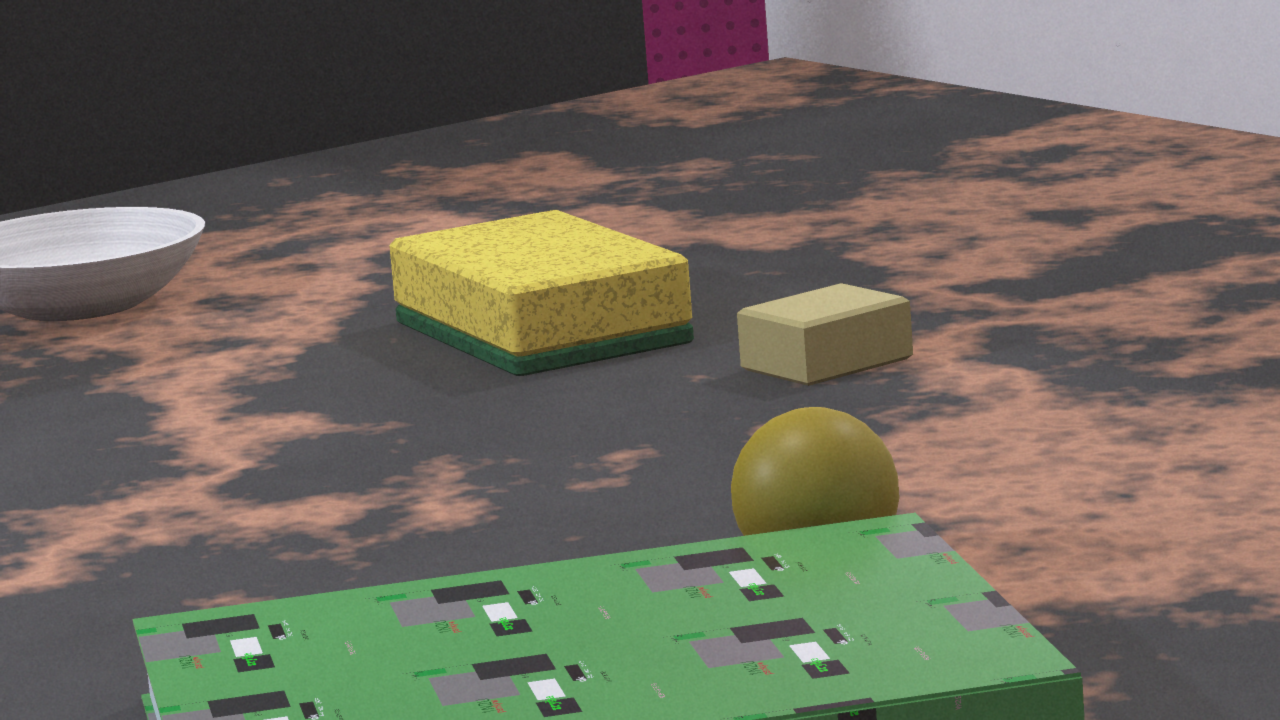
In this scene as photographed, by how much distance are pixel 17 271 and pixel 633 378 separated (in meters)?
0.237

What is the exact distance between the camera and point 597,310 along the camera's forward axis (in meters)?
1.242

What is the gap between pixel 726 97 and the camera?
1668 millimetres

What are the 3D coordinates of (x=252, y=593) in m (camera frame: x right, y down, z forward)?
(-0.101, 0.061, 1.036)

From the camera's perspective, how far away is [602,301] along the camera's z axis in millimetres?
1242

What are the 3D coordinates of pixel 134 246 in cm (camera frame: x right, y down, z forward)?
(-17.9, -4.0, 140.7)

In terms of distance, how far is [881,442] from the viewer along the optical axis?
1.005 meters

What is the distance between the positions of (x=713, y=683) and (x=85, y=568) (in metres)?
0.256

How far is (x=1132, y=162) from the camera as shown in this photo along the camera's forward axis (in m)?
1.476

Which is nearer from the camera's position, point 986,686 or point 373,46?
point 986,686

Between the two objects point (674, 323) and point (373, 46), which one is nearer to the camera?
point (674, 323)

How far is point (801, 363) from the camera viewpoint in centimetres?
119.5

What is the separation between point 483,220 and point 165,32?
1.039 ft

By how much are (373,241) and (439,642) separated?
540 millimetres

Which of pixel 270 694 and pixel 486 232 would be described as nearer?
pixel 270 694

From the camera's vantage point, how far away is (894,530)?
0.976 metres

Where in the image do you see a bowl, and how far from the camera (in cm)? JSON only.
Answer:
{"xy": [97, 278], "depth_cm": 133.6}

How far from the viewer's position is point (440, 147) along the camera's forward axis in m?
1.610

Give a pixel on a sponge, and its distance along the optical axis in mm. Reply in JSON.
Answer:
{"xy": [541, 292], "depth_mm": 1232}
